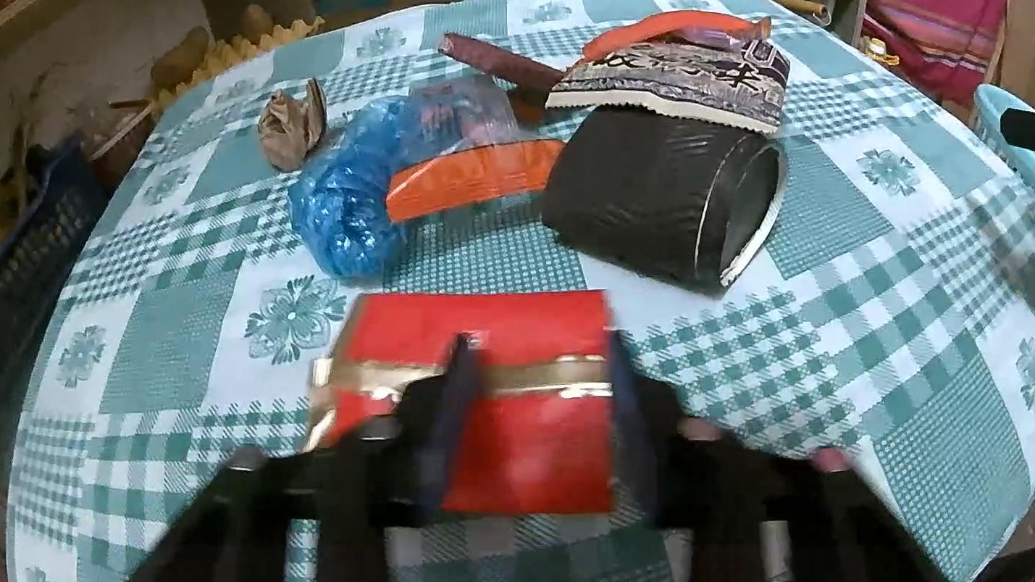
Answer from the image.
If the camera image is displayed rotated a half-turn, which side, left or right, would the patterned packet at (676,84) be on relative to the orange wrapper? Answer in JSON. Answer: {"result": "left"}
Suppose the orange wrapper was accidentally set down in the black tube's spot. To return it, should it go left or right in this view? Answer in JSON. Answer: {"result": "left"}
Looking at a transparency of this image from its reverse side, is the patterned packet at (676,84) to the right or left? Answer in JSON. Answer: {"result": "left"}
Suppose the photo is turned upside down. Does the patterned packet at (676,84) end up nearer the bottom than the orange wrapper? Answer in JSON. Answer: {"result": "yes"}
